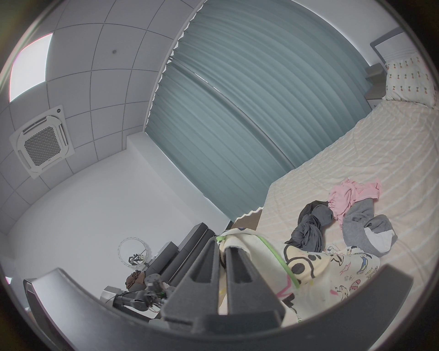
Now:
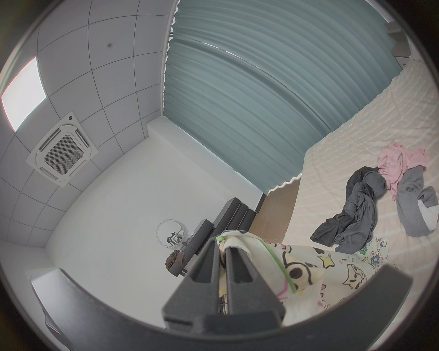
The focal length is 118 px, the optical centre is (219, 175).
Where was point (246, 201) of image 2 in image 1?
[212, 227]
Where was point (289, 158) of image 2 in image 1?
[256, 189]
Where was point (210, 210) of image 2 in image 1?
[176, 233]
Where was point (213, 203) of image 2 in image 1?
[180, 226]
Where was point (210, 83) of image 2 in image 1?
[193, 112]
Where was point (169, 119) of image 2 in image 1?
[149, 136]
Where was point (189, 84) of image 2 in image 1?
[175, 109]
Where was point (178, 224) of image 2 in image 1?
[142, 244]
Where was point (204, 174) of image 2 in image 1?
[175, 196]
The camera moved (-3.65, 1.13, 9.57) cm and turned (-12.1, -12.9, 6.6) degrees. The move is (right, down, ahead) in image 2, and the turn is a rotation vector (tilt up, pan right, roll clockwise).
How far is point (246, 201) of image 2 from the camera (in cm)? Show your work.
Match in image 1: (212, 227)
Lens distortion: small
With the camera's turn undone = (212, 227) rotated by (12.1, 12.9, -6.6) degrees = (243, 199)
Shift in x = 243 - 246 = -3 px, too small to triangulate
Depth by eye ≈ 217.9 cm
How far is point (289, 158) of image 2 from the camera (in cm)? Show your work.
Match in image 1: (256, 189)
Lens distortion: too large to triangulate
Depth by eye ≈ 156.2 cm
